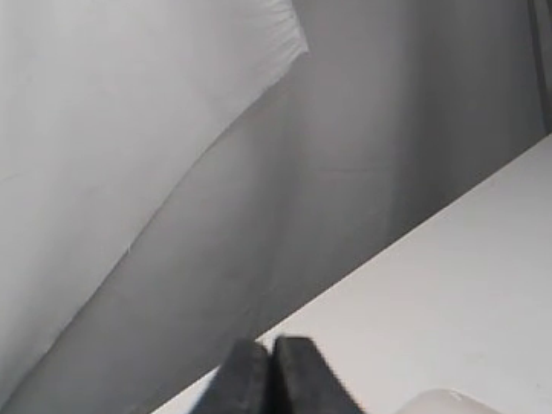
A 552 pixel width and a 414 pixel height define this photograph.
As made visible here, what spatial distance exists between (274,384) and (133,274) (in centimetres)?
83.7

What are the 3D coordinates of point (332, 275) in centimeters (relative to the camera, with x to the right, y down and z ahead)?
(8.4, 10.2, 110.9)

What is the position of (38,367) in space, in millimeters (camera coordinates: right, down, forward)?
(-278, 189, 880)

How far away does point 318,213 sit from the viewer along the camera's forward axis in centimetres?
105.3

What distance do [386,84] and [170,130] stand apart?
32.9 centimetres

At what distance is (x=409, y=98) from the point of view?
1077 mm

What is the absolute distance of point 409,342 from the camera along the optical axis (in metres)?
0.697

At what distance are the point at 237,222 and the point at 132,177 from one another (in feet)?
0.544

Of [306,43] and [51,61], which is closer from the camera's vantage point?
[51,61]

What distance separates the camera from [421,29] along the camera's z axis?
1.053m

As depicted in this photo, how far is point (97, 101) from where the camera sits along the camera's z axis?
0.830 m

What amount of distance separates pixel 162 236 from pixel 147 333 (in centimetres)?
13.2

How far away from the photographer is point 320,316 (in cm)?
77.5

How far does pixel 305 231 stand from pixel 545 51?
1.630 feet

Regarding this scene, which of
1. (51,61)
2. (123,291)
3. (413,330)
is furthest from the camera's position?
(123,291)

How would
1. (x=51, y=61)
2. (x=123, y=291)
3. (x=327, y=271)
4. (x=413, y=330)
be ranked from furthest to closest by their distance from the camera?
(x=327, y=271)
(x=123, y=291)
(x=51, y=61)
(x=413, y=330)

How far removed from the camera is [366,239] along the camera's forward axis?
112.3 centimetres

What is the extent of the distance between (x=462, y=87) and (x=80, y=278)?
623 mm

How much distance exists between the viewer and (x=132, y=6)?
82.3 centimetres

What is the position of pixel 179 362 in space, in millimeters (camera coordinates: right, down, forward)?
(-128, 208, 996)

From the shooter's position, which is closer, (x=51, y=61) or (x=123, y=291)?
(x=51, y=61)

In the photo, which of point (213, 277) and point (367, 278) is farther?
point (213, 277)

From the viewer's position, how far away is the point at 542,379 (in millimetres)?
609
